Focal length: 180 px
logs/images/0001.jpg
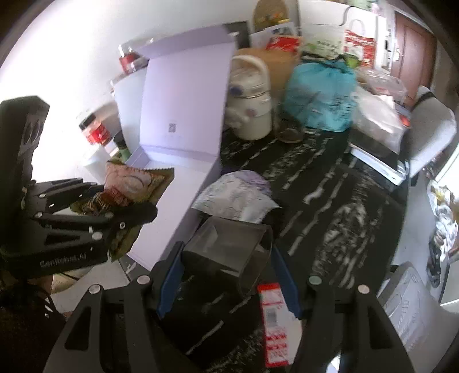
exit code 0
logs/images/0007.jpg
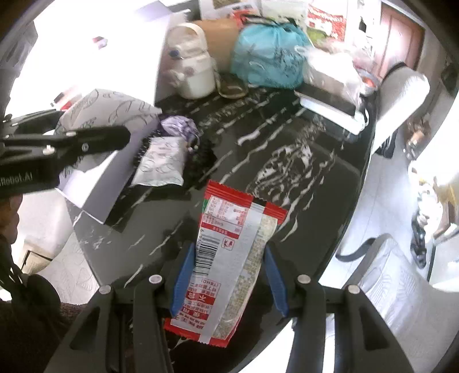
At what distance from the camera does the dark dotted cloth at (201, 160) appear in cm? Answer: 27.6 cm
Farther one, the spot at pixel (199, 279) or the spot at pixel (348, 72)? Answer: the spot at pixel (348, 72)
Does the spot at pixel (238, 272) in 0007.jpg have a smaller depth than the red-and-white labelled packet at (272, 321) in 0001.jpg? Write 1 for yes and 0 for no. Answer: 1
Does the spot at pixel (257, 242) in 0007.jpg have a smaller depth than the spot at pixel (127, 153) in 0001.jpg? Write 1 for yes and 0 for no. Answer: 1
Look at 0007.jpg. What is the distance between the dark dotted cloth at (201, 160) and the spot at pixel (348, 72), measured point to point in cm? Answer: 38.4 cm
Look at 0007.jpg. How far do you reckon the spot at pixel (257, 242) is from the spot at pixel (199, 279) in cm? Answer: 4.7 cm
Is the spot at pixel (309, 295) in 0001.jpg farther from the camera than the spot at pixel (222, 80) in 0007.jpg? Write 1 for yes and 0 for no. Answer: 0
